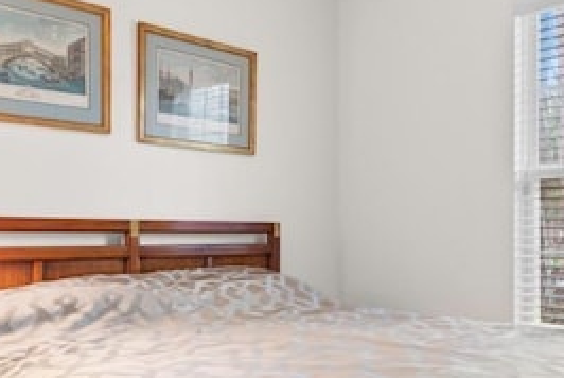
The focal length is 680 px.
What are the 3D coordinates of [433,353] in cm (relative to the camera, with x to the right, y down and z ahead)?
(41, 44, 177)

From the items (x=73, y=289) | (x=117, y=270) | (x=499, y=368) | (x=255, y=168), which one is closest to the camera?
(x=499, y=368)

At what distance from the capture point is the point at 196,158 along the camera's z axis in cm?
323

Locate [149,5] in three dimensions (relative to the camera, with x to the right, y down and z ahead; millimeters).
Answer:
(-551, -784, 3110)

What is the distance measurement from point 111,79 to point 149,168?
397 mm

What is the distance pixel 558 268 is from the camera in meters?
2.82

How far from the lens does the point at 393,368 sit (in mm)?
1591

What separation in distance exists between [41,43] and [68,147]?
400mm

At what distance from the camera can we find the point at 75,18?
288 centimetres

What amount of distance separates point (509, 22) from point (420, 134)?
27.0 inches

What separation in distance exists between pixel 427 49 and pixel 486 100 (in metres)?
0.45

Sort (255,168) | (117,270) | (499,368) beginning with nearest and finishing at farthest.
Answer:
1. (499,368)
2. (117,270)
3. (255,168)

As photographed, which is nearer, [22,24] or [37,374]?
[37,374]

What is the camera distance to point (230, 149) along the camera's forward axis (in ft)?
11.0

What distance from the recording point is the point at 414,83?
3.42m

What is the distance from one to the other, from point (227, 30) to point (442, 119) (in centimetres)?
112

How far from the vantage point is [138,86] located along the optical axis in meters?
3.05

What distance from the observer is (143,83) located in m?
3.06

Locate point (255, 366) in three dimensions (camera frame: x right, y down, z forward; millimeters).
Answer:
(-60, 433, 1656)

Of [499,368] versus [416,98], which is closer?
[499,368]

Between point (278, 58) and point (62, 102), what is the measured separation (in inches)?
46.0

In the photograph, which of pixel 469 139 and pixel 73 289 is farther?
pixel 469 139

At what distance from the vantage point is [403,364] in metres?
1.63
